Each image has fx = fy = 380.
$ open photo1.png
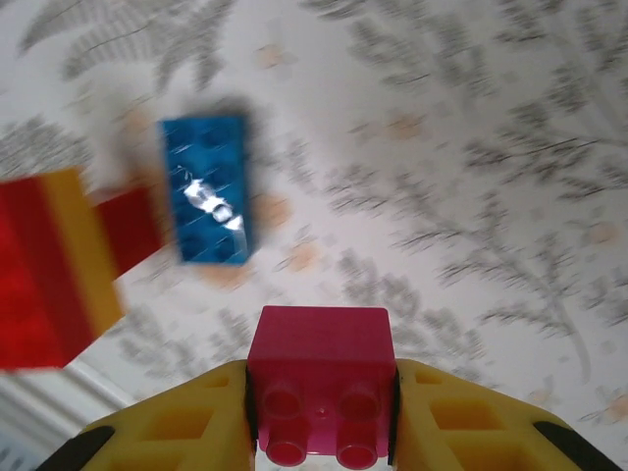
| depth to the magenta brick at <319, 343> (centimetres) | 9 |
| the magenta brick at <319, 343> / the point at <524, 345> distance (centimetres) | 14 |
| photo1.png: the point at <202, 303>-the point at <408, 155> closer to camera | point at <408, 155> |
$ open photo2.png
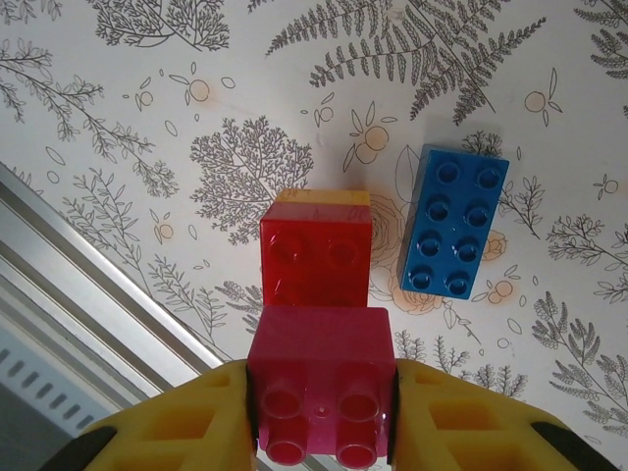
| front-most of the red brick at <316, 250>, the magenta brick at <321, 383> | magenta brick |
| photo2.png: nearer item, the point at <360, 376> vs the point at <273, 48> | point at <360, 376> |
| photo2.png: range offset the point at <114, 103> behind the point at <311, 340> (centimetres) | 9 |
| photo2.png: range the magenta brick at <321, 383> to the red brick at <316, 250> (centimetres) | 4 |
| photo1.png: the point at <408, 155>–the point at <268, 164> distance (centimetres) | 6 |
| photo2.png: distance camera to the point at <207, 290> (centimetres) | 21 |
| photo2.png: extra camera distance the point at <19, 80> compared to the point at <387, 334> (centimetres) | 9 |
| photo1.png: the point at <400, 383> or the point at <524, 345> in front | point at <400, 383> |
